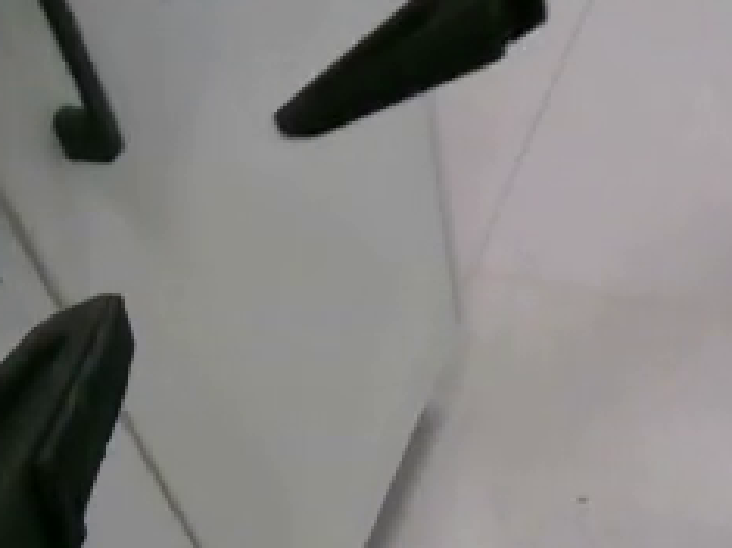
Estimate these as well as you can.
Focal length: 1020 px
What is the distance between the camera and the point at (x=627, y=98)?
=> Roughly 1331 mm from the viewpoint.
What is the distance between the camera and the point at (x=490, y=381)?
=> Roughly 1046 mm from the viewpoint.
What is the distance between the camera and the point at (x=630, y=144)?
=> Roughly 1266 mm from the viewpoint.
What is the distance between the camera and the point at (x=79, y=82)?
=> Roughly 414 mm from the viewpoint.
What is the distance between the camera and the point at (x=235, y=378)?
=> Roughly 590 mm from the viewpoint.
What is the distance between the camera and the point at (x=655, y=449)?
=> Roughly 954 mm from the viewpoint.
